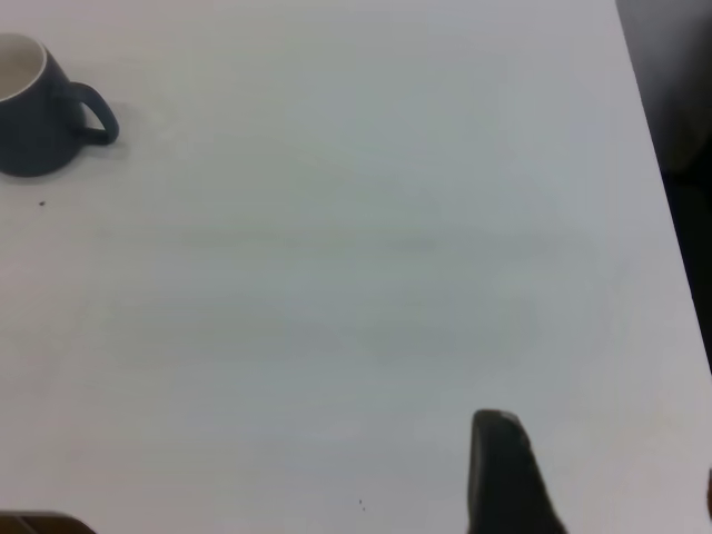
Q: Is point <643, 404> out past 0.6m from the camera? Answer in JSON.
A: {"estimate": false}
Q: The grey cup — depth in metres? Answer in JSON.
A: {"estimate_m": 0.512}
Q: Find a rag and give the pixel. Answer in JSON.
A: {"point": null}
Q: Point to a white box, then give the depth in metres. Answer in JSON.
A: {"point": null, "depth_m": null}
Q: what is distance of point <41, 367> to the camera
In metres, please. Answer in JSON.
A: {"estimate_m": 0.495}
